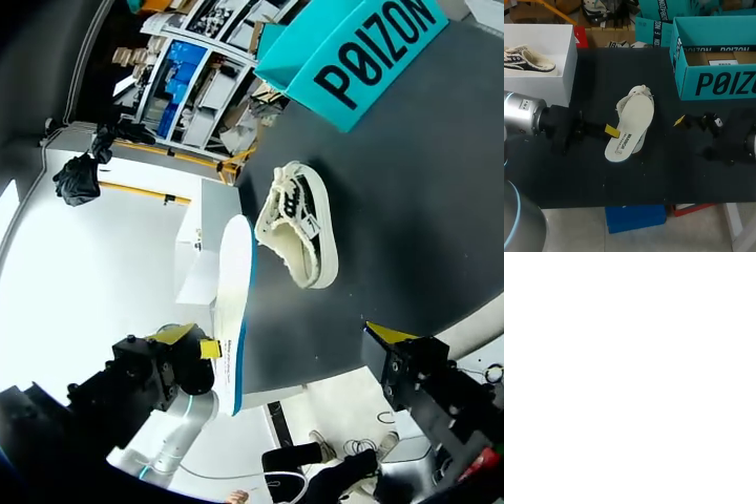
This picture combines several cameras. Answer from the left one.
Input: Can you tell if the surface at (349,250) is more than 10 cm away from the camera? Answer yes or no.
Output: Yes
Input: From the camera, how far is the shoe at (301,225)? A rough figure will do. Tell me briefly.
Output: 34 cm or so.
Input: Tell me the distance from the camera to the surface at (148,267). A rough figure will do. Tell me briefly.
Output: Close to 172 cm.
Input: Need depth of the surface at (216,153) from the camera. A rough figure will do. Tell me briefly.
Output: The surface at (216,153) sits about 242 cm away.
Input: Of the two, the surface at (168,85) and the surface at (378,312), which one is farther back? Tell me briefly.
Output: Probably the surface at (168,85).
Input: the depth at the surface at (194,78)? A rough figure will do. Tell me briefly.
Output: It's roughly 159 cm from the lens.
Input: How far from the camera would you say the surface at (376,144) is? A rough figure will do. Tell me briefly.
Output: Estimated at 29 cm.
